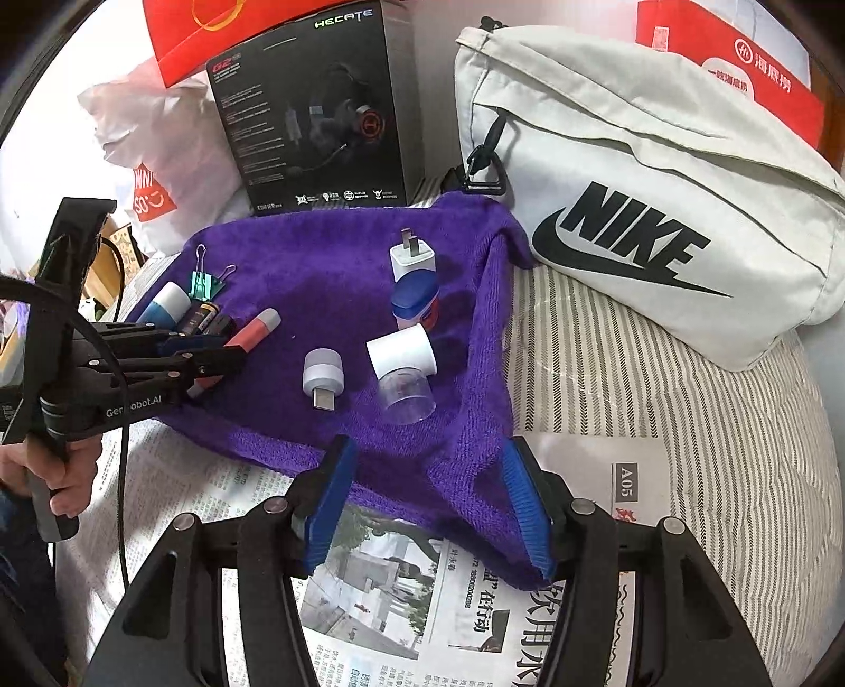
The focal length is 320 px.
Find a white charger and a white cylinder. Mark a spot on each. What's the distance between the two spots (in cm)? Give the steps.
White charger: at (412, 259), depth ≈ 20.8 cm
White cylinder: at (403, 351), depth ≈ 16.2 cm
Offset across the image ≈ 6.2 cm
Depth offset = 20.8 - 16.2 = 4.6 cm
Straight-line distance = √(offset across the image² + depth offset²) = √(6.2² + 4.6²) = 7.7 cm
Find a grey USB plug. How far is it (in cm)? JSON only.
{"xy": [322, 375], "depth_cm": 16.5}
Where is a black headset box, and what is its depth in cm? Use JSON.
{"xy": [316, 116], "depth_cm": 24.0}
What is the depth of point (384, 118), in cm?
23.9
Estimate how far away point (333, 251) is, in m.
0.265
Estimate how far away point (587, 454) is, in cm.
14.6
